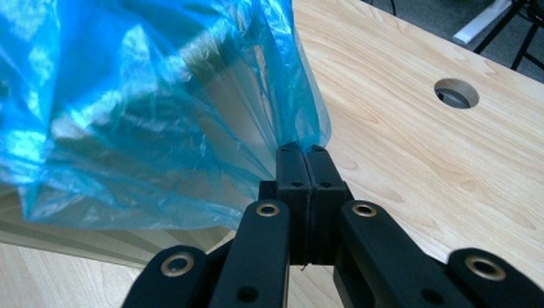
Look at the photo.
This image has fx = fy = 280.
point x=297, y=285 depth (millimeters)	220
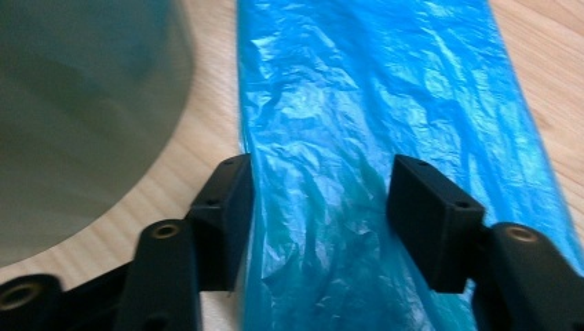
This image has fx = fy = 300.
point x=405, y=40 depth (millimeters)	132
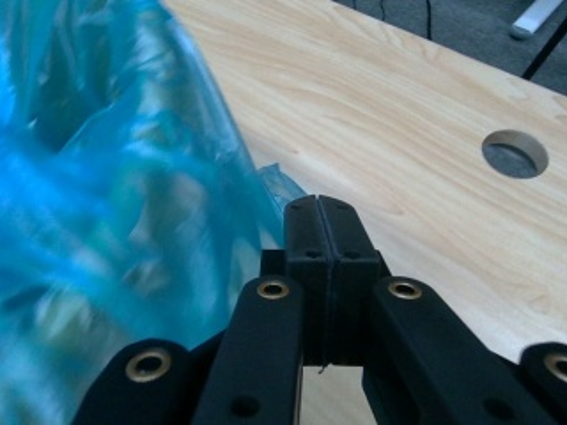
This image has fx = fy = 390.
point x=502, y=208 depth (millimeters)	286
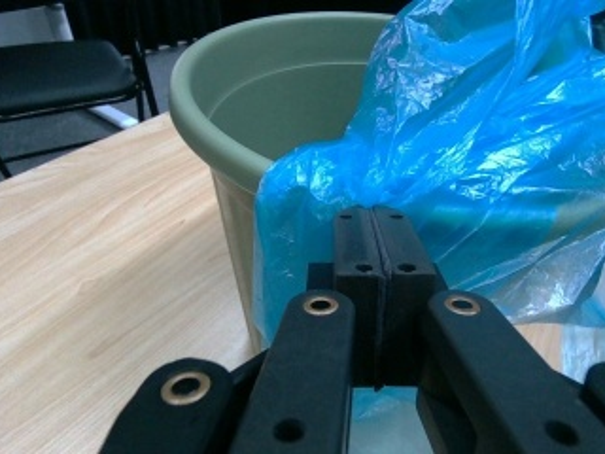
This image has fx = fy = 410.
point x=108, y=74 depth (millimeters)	1076
